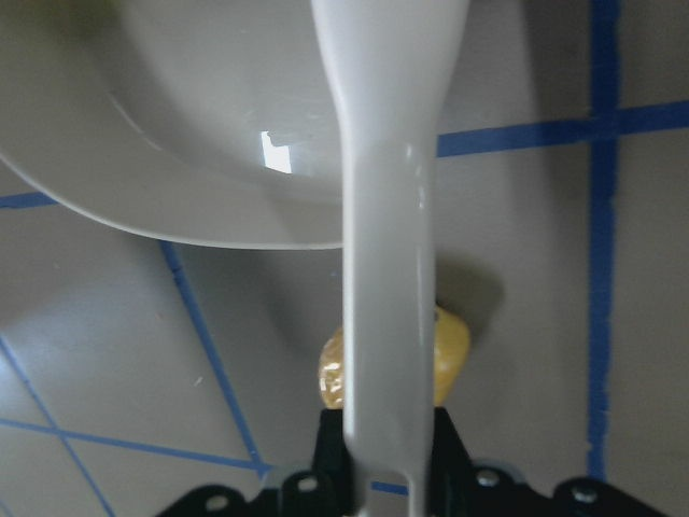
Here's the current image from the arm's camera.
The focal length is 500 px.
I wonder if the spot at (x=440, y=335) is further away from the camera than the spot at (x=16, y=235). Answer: no
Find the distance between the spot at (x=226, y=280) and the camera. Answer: 297 millimeters
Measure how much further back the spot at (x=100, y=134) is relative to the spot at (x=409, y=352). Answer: 113 millimeters
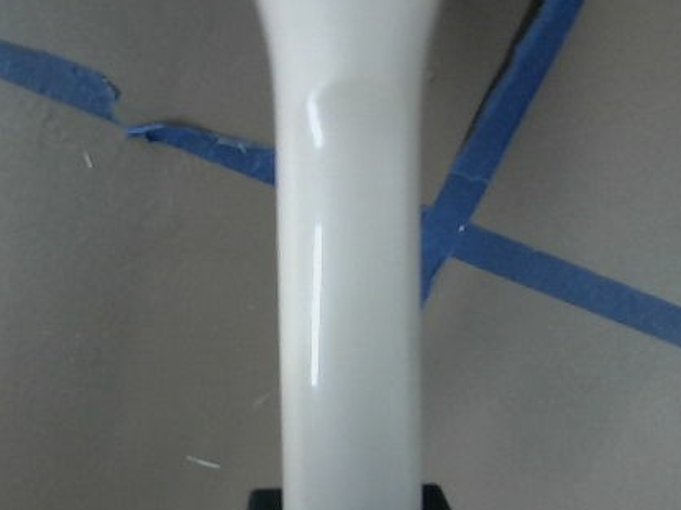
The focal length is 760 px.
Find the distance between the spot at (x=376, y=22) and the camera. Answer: 117 millimeters
